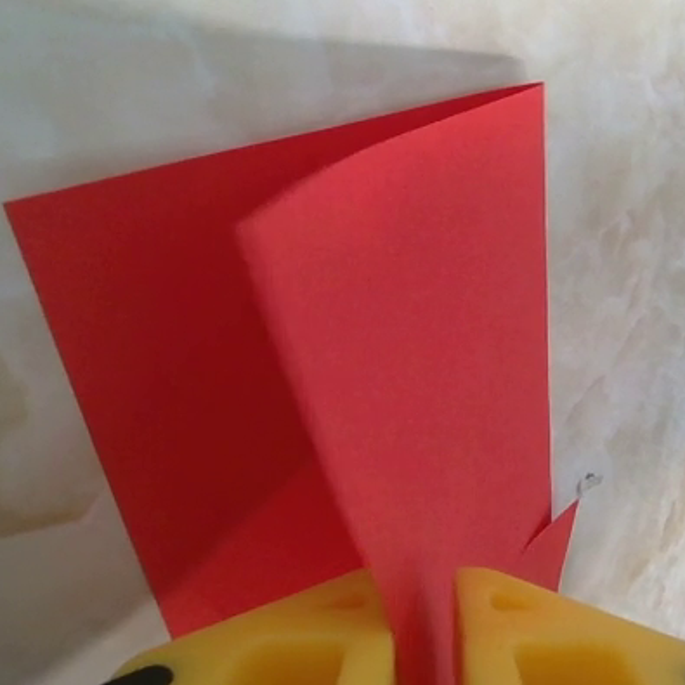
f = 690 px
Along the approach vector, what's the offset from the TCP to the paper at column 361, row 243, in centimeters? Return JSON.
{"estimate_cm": 3.6}
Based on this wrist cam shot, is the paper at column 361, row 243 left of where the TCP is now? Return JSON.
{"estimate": true}
